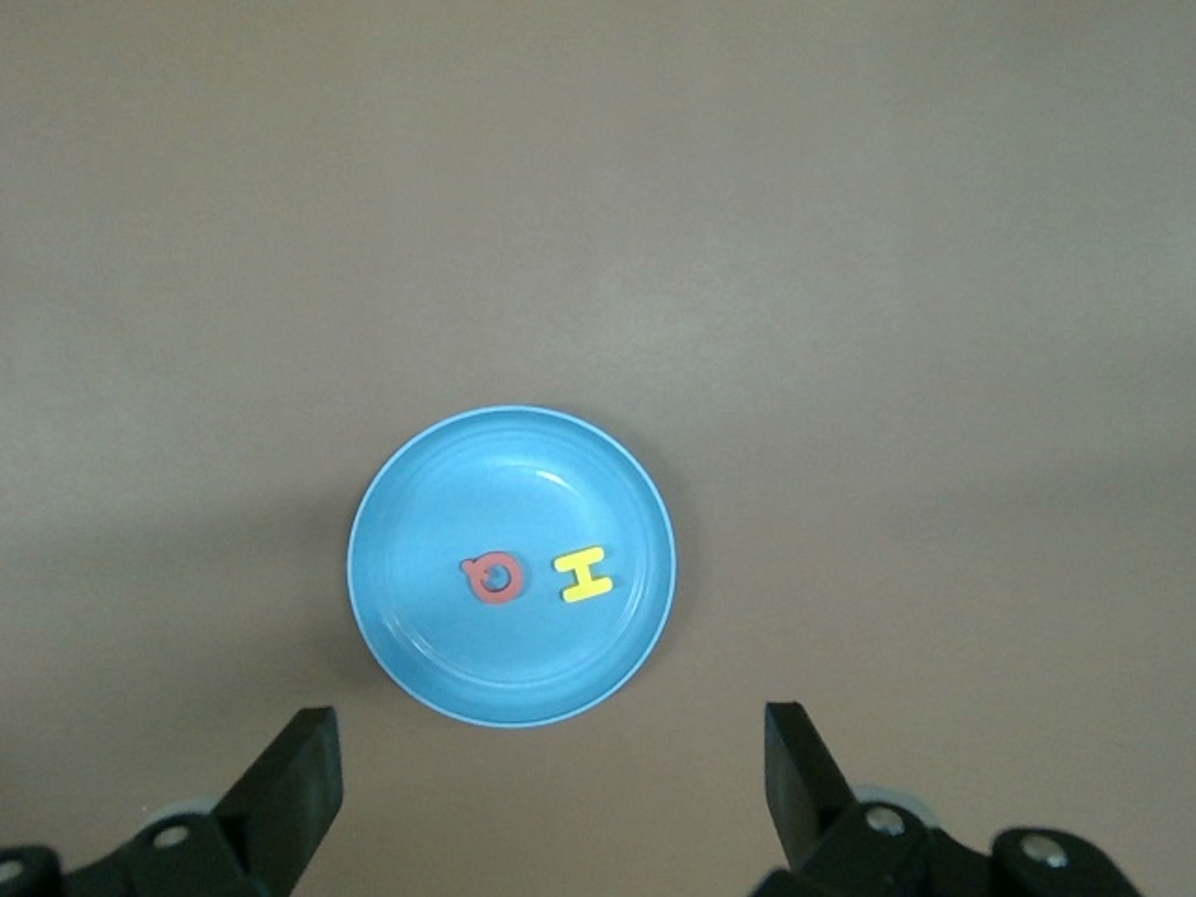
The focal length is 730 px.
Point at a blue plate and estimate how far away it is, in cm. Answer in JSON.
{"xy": [512, 552], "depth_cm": 45.5}
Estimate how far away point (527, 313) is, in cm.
45.4
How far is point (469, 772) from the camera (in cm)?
46.6
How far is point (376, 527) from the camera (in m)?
0.437
